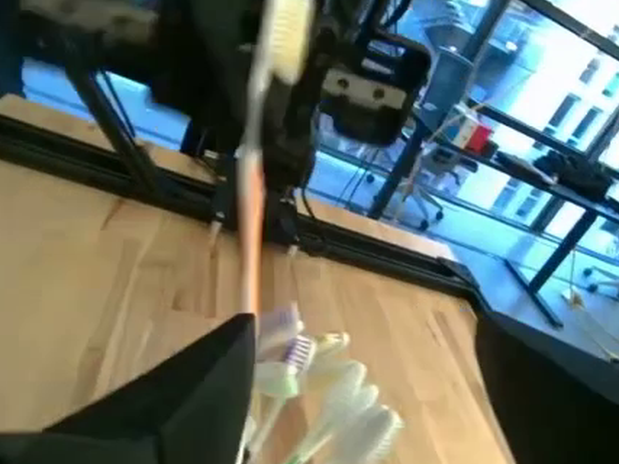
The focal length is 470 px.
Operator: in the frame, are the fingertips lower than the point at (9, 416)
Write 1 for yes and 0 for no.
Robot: 0
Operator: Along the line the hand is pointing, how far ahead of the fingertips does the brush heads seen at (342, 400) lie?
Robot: 89 mm
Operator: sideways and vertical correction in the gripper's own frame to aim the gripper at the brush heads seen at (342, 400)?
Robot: left: 5 mm and down: 92 mm
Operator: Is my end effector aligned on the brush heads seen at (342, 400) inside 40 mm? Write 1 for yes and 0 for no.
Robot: 0
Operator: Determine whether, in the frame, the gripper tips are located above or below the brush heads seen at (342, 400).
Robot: above
